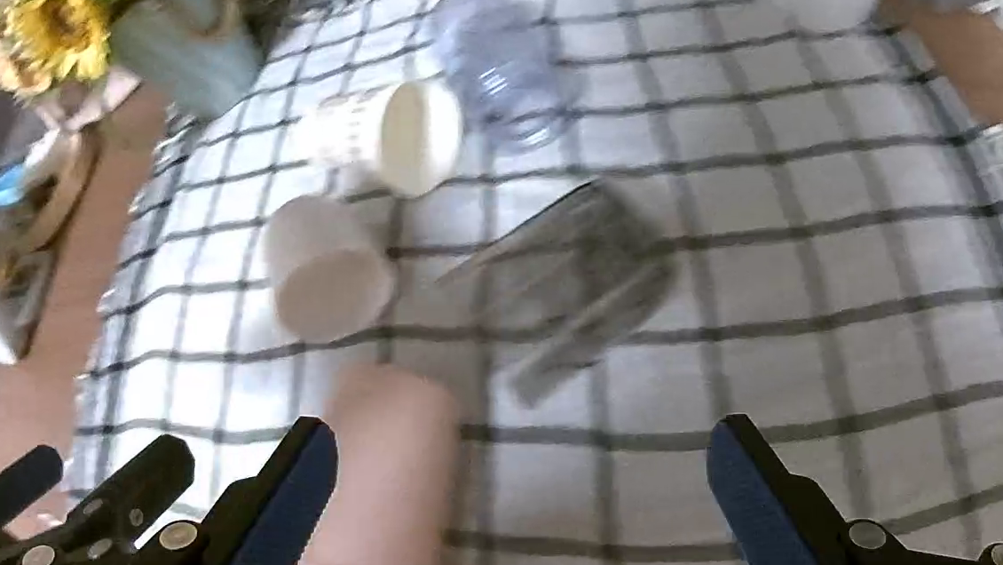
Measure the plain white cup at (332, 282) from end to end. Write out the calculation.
Physical span: about 8.2 cm
Opposite edges: (316, 195), (343, 336)
Apparent span = sqrt((343 - 316)^2 + (336 - 195)^2) = 144 px
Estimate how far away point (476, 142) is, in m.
0.357
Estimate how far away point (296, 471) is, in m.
0.092
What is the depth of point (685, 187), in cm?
30.0
